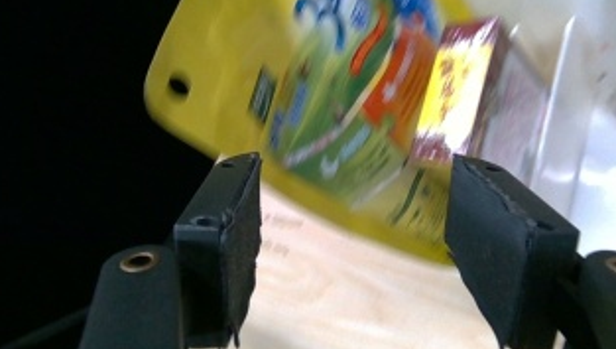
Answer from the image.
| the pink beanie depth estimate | Not visible |
